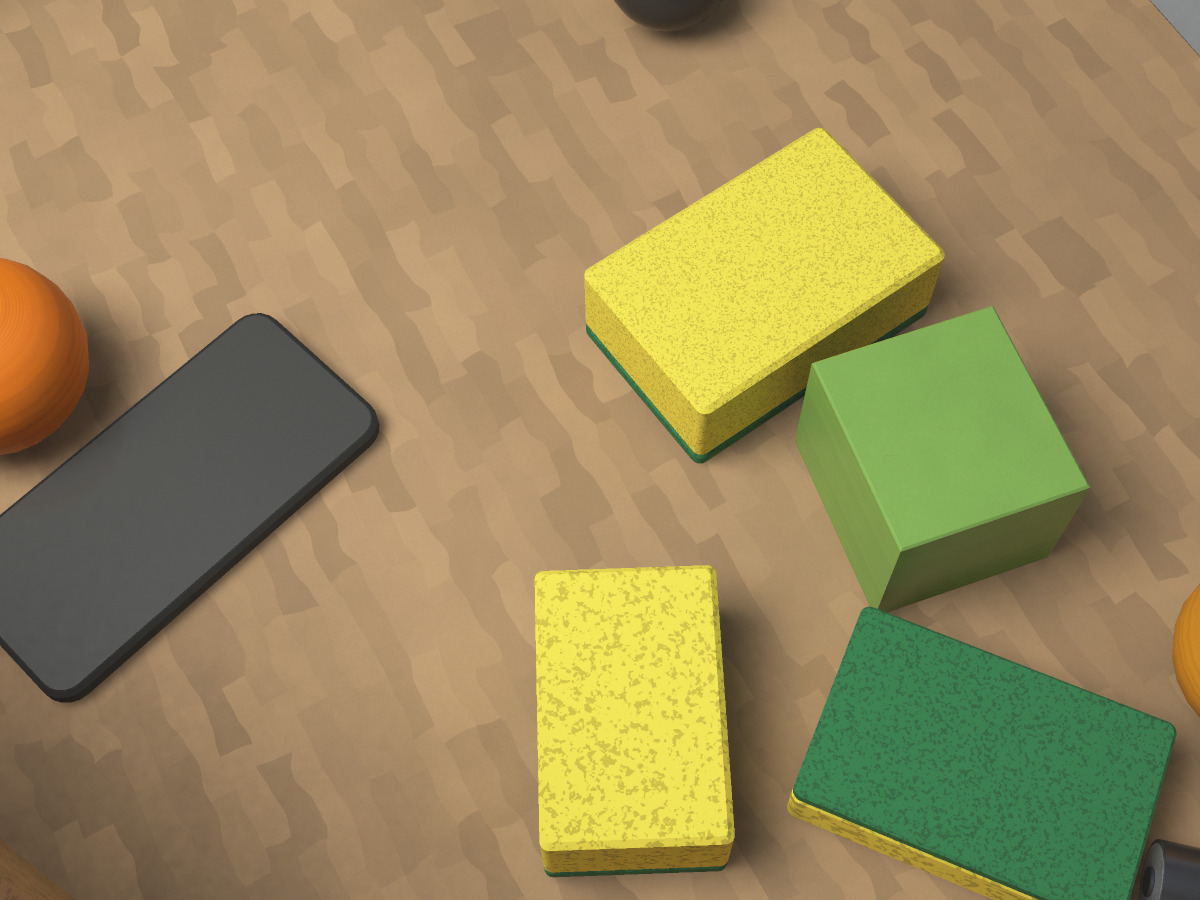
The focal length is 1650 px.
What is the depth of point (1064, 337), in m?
0.59
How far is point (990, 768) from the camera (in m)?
0.49
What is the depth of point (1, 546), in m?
0.55
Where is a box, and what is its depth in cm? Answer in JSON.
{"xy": [937, 459], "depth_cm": 50.7}
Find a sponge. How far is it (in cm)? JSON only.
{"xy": [631, 722], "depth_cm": 48.9}
